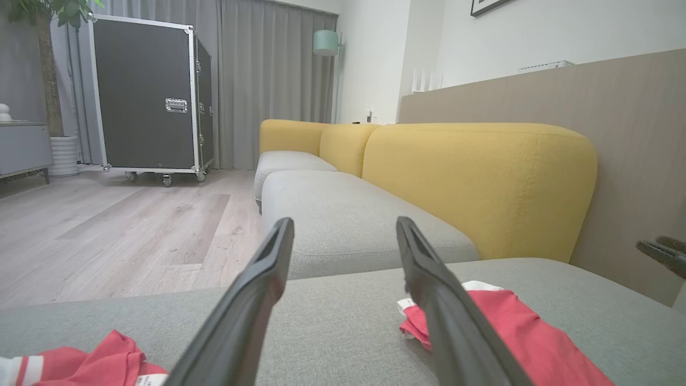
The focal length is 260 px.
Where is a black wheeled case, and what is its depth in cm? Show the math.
Position in the image: (150, 96)
Endpoints: (149, 20), (155, 173)
Apparent size = √((155 − 149)² + (173 − 20)²) = 153 px
Physical size ≈ 116.2 cm
Distance = focal length × physical size / apparent size = 260 × 116.2 / 153 = 197.5 cm
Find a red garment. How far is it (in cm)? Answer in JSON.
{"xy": [514, 333], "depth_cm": 25.7}
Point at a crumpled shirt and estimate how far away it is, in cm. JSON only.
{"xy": [81, 359], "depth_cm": 20.1}
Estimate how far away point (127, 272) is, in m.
1.003
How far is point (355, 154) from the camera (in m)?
1.749
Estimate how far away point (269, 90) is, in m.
3.268
